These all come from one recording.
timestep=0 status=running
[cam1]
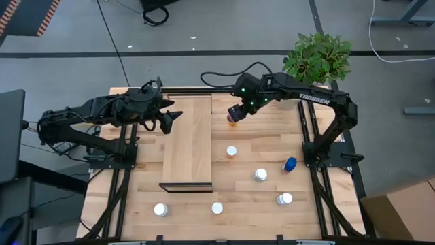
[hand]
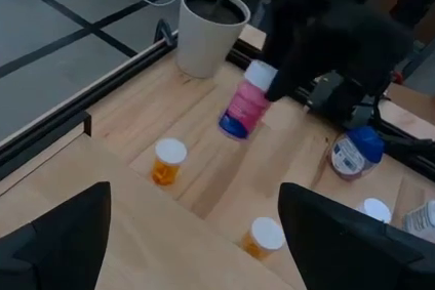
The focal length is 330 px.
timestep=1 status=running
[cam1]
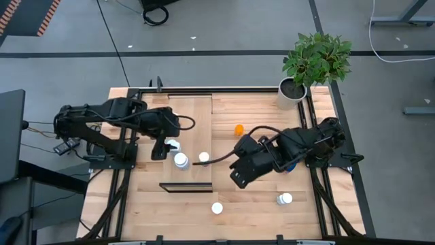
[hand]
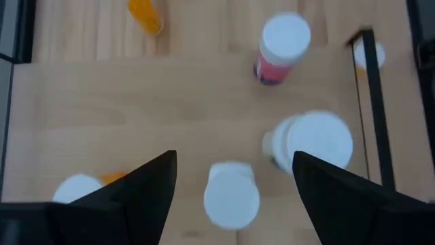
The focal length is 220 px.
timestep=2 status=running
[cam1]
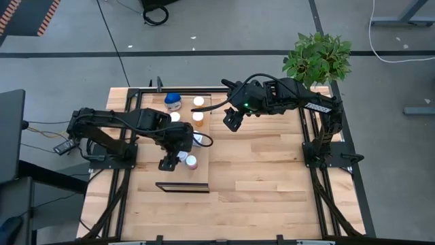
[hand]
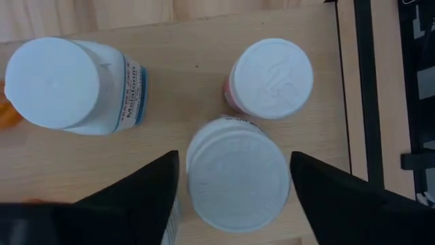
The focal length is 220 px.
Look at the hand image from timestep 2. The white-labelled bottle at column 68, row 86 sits 9 centimetres from the gripper's fingertips.
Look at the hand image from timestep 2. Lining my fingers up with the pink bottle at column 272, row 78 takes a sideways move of 2 centimetres to the right.
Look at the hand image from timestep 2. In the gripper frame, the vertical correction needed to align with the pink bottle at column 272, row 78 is 4 centimetres up.
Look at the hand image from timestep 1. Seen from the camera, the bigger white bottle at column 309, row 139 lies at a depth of 15 centimetres.
